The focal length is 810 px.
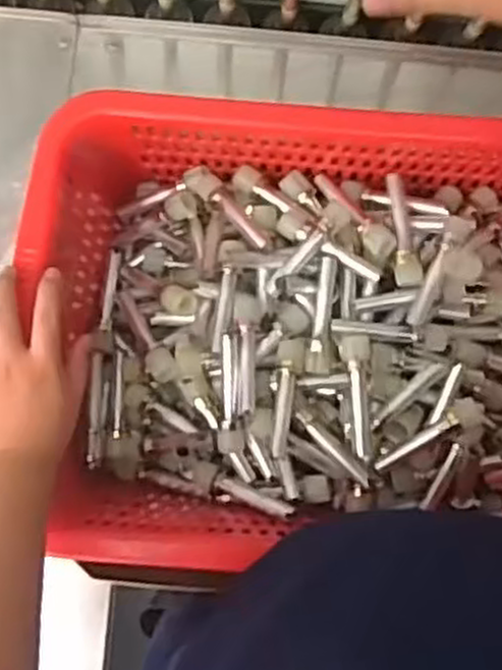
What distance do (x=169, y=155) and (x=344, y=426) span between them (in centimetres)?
27.9

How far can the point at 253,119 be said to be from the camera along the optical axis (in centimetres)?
65.3

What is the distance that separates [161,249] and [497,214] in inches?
11.95

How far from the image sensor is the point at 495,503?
71.6 centimetres

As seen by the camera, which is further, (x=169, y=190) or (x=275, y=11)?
(x=169, y=190)

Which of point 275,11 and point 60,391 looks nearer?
point 60,391

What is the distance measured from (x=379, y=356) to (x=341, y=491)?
0.402 feet

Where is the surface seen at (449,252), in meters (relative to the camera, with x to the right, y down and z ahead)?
(0.160, -0.068, 0.650)

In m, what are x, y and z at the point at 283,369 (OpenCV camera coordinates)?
(0.027, 0.027, 0.668)

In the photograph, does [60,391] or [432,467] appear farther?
[432,467]

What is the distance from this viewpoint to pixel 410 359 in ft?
2.259

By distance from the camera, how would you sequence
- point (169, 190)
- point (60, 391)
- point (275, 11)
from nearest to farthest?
point (60, 391) → point (275, 11) → point (169, 190)

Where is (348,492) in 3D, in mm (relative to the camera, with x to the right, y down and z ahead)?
(83, 132, 699)

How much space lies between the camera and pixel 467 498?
69.5 cm

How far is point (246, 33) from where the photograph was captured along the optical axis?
67.6 cm

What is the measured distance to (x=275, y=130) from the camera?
65.4 cm

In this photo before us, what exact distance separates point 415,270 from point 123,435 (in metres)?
0.295

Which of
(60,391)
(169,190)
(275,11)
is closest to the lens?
(60,391)

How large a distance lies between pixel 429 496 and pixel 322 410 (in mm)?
114

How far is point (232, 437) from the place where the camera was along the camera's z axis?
2.199ft

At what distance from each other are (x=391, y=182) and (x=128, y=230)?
0.842 ft

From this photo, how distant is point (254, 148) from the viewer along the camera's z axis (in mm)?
666

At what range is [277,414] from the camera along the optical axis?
66.7cm
